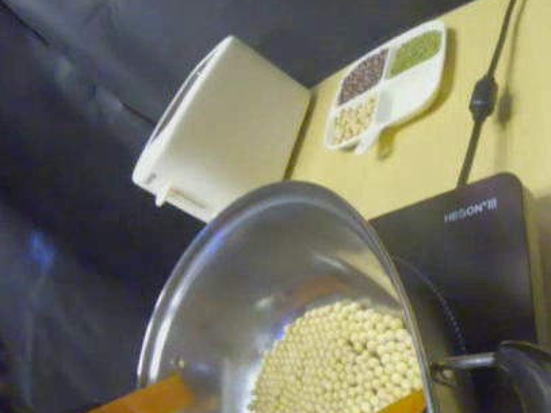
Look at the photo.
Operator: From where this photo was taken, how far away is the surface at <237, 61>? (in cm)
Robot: Roughly 54.0 centimetres.
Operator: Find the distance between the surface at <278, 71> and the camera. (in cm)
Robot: Roughly 57.9 centimetres.
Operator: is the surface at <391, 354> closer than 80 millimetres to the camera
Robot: No.
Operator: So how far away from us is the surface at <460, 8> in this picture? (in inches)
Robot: Roughly 17.3 inches.
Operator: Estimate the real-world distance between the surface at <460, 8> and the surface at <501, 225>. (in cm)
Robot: Roughly 38.5 centimetres.
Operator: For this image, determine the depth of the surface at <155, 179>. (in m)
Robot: Roughly 0.503 metres.
